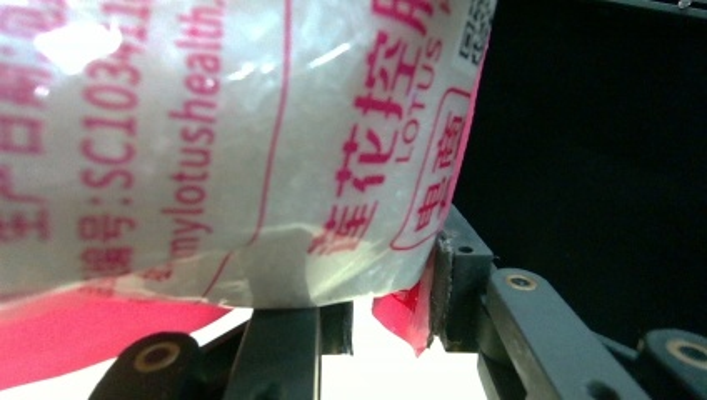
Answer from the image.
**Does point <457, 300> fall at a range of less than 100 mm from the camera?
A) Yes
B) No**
A

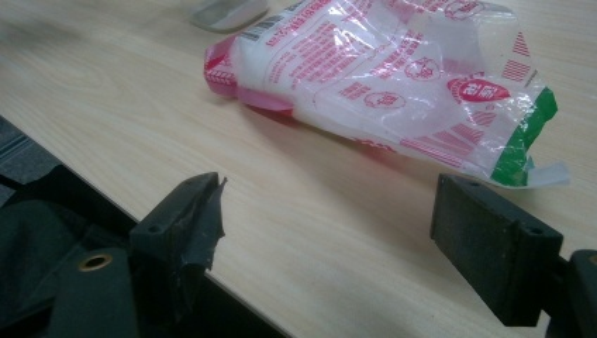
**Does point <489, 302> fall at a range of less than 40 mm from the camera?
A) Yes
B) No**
B

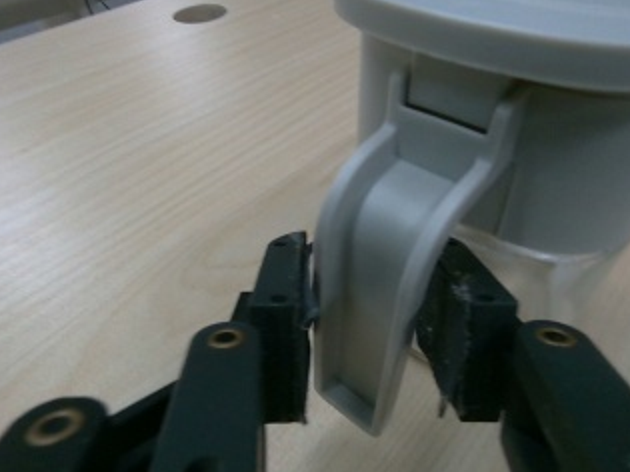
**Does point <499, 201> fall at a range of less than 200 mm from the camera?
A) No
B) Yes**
B

